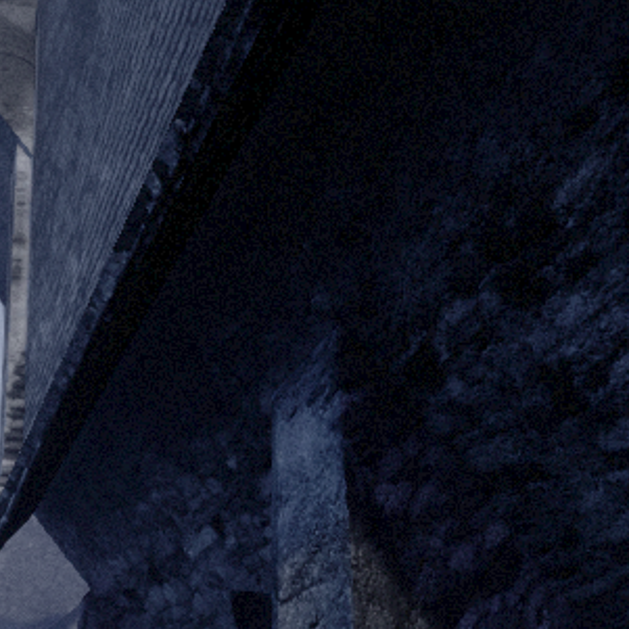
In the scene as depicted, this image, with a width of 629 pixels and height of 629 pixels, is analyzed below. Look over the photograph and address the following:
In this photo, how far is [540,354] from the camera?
2696 mm

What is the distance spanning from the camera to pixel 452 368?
2.96m

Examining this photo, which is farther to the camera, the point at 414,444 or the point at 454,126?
the point at 414,444

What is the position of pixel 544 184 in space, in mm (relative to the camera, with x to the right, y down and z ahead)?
(797, -431, 2483)

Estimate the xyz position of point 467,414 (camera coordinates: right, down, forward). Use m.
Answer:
(0.67, 0.47, 2.99)

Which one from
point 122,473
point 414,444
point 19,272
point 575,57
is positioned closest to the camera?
point 575,57

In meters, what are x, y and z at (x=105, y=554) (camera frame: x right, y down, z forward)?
(-1.95, 2.25, 5.87)

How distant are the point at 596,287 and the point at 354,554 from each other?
4.38 ft

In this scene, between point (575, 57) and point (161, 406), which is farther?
point (161, 406)

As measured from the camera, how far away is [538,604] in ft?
9.52

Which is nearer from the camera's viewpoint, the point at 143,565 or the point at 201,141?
the point at 201,141

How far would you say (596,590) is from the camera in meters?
2.90

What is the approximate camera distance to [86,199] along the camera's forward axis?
522cm

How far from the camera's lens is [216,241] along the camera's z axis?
3.55m

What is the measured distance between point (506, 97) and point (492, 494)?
66.2 inches

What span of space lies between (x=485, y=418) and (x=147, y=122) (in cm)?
252

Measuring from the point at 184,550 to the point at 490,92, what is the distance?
3.92 meters

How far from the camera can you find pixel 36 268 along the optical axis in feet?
23.4

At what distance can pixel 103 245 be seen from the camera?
4.52m

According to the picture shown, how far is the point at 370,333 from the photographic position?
3.16 metres

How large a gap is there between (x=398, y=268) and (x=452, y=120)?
634mm

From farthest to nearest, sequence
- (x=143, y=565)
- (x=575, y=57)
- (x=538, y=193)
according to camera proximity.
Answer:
(x=143, y=565), (x=538, y=193), (x=575, y=57)

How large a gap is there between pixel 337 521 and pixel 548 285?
1234mm
